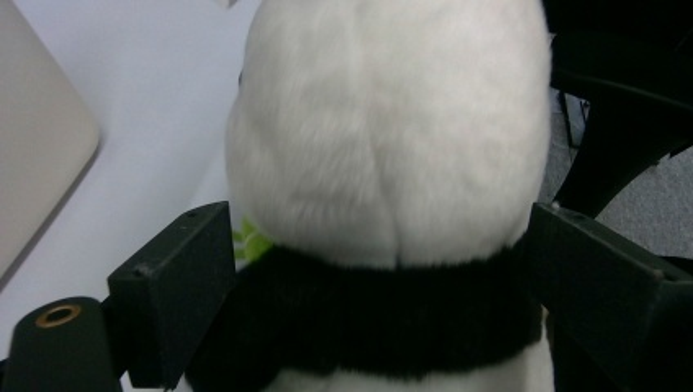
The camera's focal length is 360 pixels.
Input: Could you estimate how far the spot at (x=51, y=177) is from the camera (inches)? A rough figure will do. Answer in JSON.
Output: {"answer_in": 9}
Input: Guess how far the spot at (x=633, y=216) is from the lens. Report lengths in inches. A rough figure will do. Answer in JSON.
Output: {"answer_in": 43}
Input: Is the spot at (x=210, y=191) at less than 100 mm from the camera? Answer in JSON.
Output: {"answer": false}
